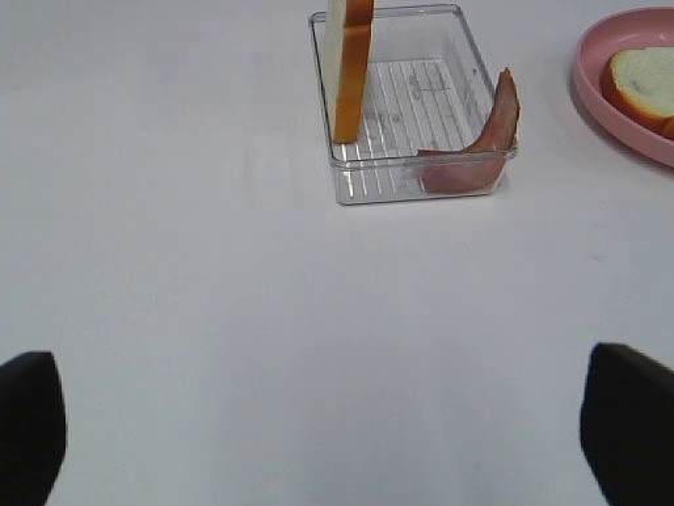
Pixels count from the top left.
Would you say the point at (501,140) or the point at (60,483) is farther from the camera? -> the point at (501,140)
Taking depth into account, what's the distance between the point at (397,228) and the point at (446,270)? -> 4.9cm
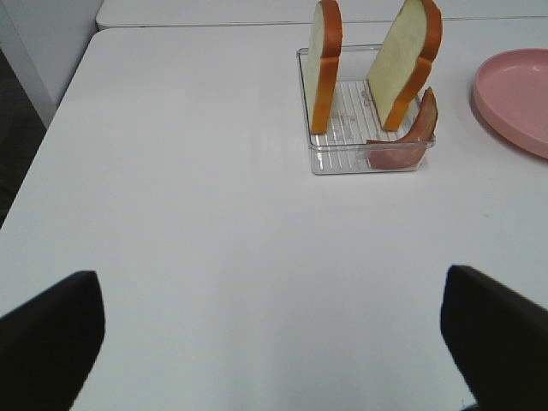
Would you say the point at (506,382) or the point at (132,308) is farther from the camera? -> the point at (132,308)
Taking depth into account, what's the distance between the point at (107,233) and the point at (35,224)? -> 7.9cm
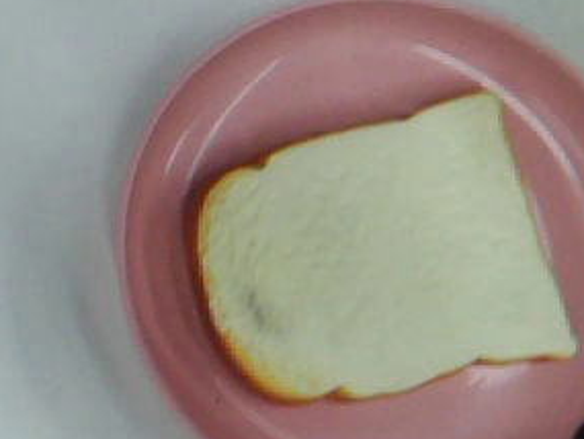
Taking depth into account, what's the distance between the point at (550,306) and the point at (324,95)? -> 11.8cm
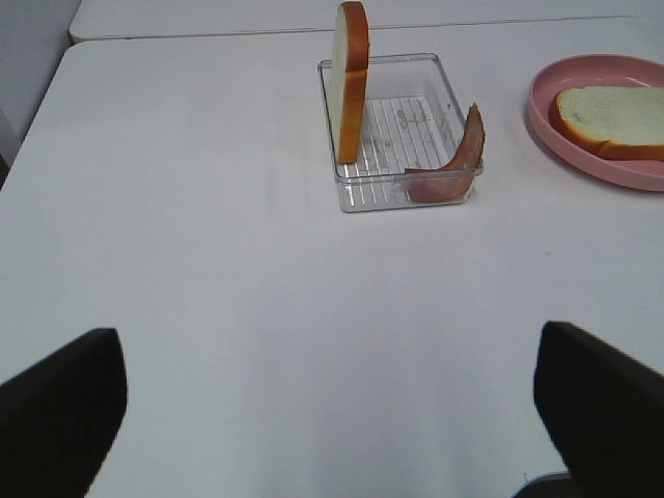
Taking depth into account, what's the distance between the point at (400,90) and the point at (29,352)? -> 45.3cm
